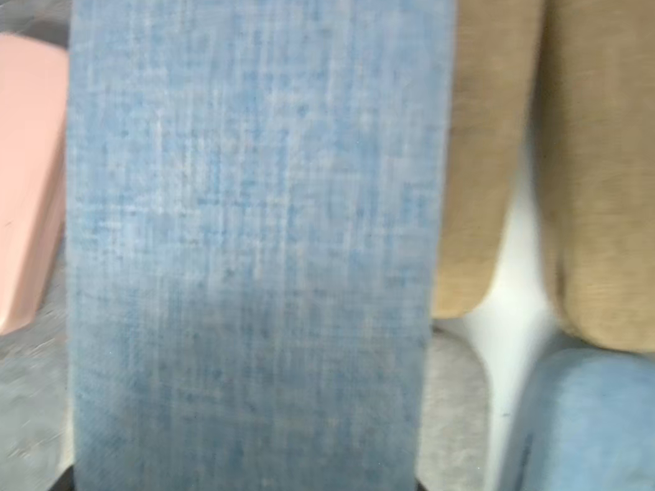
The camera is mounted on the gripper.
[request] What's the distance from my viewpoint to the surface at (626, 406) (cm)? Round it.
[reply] 20 centimetres.
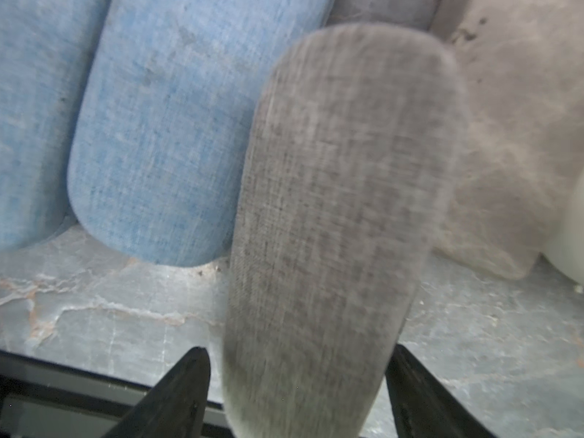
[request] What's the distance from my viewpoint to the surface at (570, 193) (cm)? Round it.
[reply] 9 centimetres.
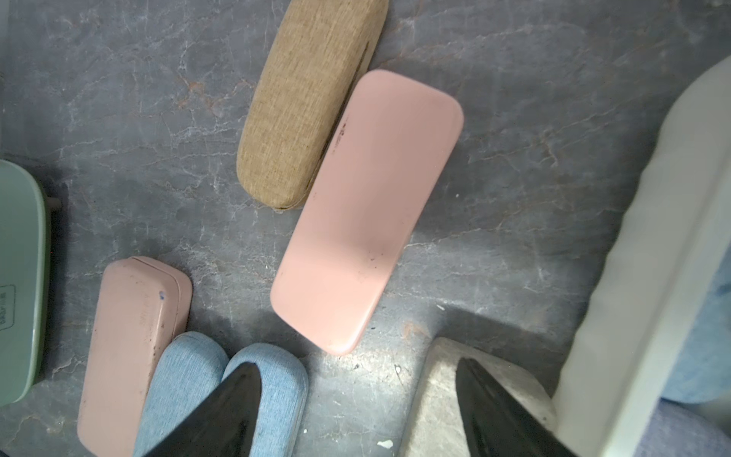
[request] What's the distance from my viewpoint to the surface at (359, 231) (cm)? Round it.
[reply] 15 centimetres.
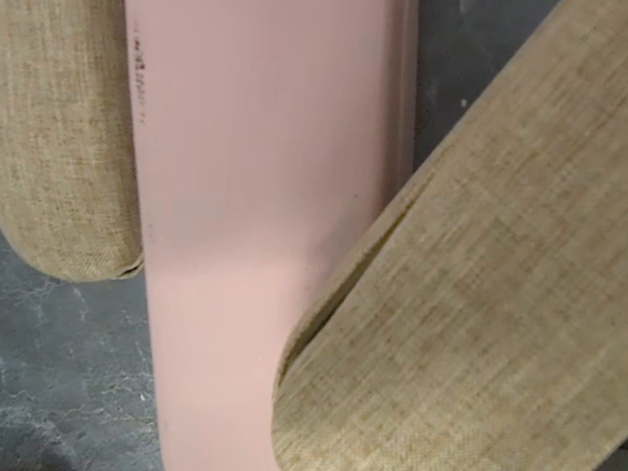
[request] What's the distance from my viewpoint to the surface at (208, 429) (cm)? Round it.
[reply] 16 centimetres.
